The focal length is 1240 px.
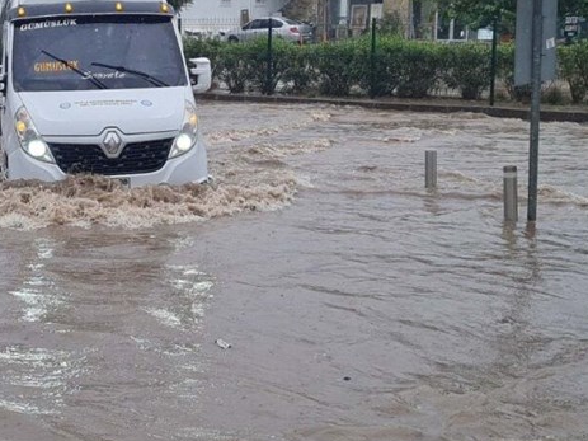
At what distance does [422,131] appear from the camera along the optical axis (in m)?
20.9

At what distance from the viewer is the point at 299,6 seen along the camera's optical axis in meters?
55.0

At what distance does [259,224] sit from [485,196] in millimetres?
3148

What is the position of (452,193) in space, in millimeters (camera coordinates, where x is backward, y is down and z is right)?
(-13949, -295, 1713)

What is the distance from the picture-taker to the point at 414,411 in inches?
253

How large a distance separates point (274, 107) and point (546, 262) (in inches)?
641

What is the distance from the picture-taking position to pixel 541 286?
9.39 m

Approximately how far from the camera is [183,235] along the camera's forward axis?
1095 centimetres

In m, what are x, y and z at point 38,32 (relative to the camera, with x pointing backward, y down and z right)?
(-13.00, -2.01, -2.71)

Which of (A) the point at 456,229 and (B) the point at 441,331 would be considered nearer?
(B) the point at 441,331

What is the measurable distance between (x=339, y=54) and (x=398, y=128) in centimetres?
584

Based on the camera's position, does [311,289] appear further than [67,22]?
No

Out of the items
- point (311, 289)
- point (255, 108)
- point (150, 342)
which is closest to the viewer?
point (150, 342)

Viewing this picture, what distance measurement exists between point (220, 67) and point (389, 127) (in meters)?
7.81

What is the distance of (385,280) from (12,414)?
4069 mm

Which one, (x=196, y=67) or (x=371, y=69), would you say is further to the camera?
(x=371, y=69)

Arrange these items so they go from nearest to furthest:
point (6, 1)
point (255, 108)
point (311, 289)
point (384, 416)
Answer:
point (384, 416) < point (311, 289) < point (6, 1) < point (255, 108)

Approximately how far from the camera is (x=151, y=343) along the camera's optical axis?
24.5 ft

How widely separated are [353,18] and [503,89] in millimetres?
24658

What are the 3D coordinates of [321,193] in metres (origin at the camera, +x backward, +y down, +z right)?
(-13.89, -0.30, 0.30)

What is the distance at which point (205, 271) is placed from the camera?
9.57m

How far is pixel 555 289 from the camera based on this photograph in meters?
9.32

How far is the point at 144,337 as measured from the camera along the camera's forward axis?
7.60 meters
